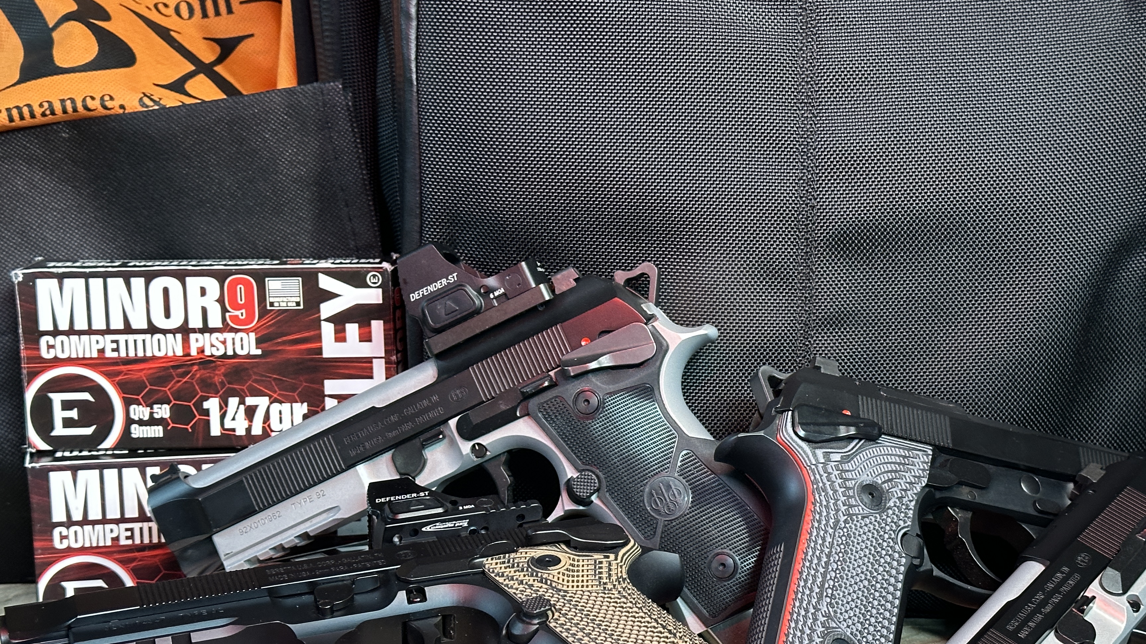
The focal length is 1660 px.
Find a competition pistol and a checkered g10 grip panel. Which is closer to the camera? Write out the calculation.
Competition pistol: at (497, 407), depth ≈ 52.7 cm
Checkered g10 grip panel: at (626, 632), depth ≈ 43.9 cm
Comparison: 43.9 < 52.7
Closer: checkered g10 grip panel
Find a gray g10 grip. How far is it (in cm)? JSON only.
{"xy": [830, 562], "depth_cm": 47.6}
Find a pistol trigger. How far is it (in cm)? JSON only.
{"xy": [964, 546], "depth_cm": 52.7}
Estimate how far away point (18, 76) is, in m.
0.556
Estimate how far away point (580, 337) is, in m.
0.528
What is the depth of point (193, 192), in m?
0.568
